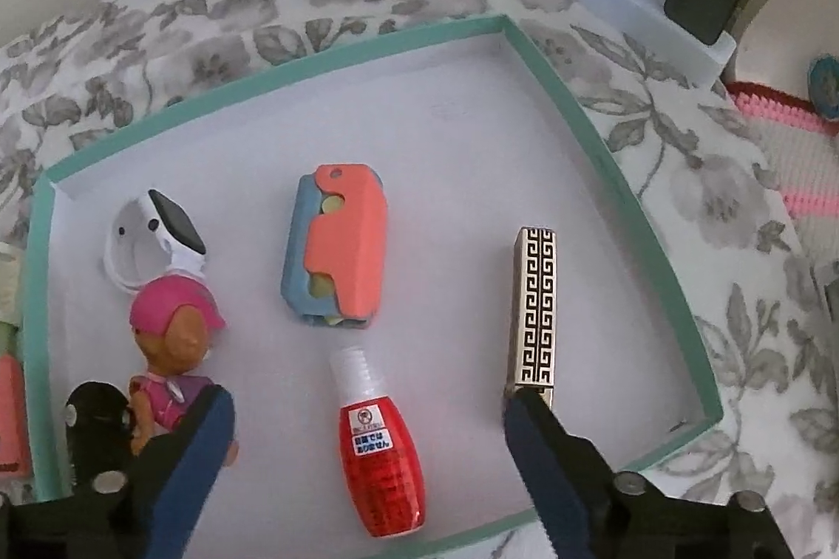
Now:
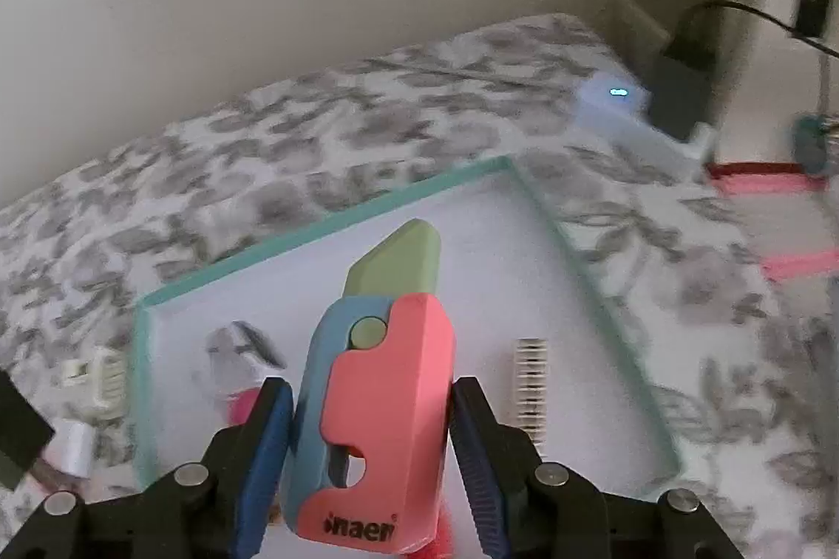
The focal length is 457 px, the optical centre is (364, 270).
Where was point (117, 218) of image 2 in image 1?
[37, 91]
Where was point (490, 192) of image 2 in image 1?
[481, 55]
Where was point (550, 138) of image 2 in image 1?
[550, 14]
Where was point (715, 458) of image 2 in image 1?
[738, 404]
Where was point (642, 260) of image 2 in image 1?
[659, 159]
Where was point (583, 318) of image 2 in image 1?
[595, 214]
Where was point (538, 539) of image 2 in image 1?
on the gripper
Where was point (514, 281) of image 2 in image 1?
[510, 160]
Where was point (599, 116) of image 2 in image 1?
out of view
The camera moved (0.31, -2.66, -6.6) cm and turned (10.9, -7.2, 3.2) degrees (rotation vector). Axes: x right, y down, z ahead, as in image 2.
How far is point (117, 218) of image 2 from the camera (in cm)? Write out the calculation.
Same point in image 1: (37, 91)
Lens distortion: too large to triangulate
Estimated depth ≈ 43.6 cm
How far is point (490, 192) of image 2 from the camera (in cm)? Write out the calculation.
Same point in image 1: (481, 55)
Lens distortion: too large to triangulate
Estimated depth ≈ 31.6 cm
